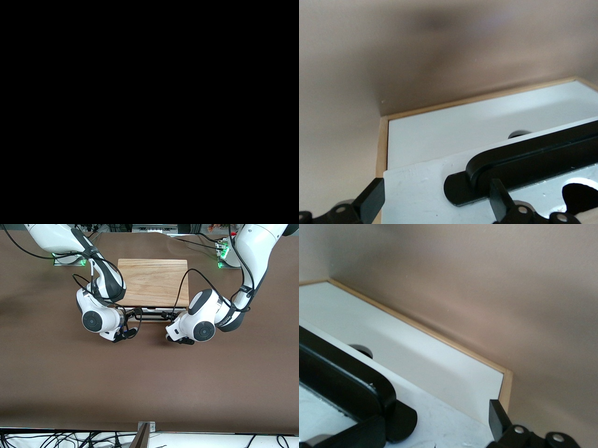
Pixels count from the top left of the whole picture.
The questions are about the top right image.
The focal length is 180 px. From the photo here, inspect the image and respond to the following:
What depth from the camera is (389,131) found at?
10.06 inches

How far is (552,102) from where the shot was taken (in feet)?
0.960

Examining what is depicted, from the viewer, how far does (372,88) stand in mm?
246

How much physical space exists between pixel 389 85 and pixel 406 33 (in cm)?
7.4

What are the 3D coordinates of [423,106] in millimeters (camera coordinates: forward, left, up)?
(286, 42, 12)

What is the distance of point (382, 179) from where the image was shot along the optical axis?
0.480 feet

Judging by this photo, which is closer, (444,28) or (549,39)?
(444,28)

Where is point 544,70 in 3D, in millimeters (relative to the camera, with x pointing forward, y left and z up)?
(308, -161, 74)

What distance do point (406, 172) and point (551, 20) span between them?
0.281 meters

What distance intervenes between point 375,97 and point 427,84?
0.076 m

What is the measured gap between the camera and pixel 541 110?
0.279 m

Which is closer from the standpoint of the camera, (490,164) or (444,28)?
(490,164)

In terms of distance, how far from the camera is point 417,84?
0.857 ft

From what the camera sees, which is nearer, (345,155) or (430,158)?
(430,158)

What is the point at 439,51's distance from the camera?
241mm

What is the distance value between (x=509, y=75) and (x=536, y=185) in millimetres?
185

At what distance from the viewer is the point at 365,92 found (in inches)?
9.72
